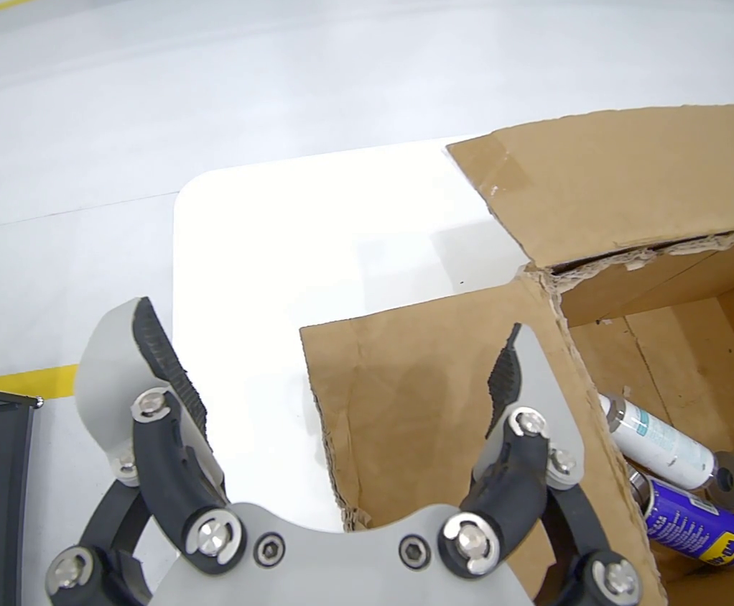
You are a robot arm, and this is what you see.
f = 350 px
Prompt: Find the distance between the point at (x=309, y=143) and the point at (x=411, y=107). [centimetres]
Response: 44.6 cm

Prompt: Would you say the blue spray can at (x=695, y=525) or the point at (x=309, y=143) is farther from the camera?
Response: the point at (x=309, y=143)

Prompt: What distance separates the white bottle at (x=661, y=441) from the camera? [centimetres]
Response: 26.6 cm

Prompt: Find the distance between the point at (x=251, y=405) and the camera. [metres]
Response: 0.292 m

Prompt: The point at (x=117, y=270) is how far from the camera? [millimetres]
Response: 1078 mm

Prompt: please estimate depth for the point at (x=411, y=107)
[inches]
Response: 55.1 in

